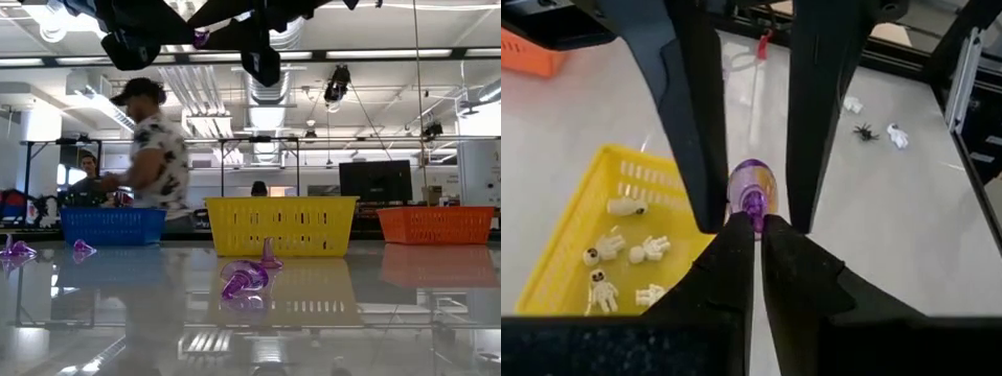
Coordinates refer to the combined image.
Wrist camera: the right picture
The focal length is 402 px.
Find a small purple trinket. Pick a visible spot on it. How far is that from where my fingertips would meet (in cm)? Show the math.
Where the fingertips would meet: pixel (757, 231), depth ≈ 11.0 cm
Small purple trinket: pixel (753, 188), depth ≈ 11.5 cm
Ahead = object depth - fingertip depth = 11.5 - 11.0 = 0.5 cm
Right of the fingertips ≈ -0.1 cm
Down from the fingertips ≈ -1.1 cm
Total distance = √(ahead² + right² + down²) = √(0.5² + (-0.1)² + (-1.1)²) = 1.2 cm
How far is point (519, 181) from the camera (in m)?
0.36
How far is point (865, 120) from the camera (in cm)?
53.0
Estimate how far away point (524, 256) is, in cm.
31.6
